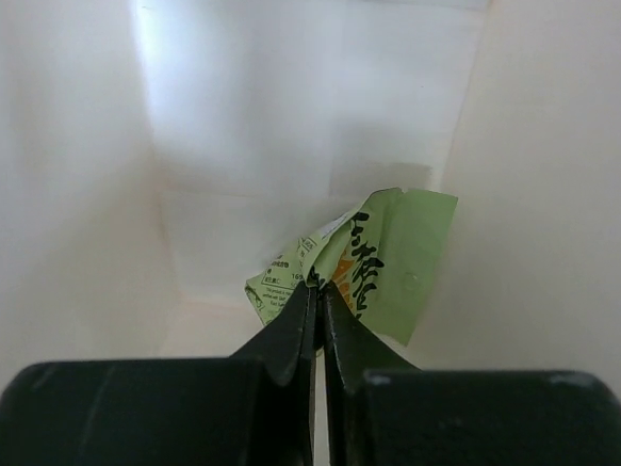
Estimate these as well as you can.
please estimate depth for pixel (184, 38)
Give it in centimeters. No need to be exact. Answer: 14 cm.
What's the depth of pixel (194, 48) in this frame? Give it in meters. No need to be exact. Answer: Roughly 0.14 m.
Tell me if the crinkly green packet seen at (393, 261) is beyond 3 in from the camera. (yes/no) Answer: yes
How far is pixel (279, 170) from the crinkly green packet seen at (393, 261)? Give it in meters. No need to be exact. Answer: I get 0.07 m.
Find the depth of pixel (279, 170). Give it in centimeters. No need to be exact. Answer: Approximately 17 cm.
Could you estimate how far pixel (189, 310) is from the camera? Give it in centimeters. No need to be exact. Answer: Roughly 22 cm from the viewpoint.
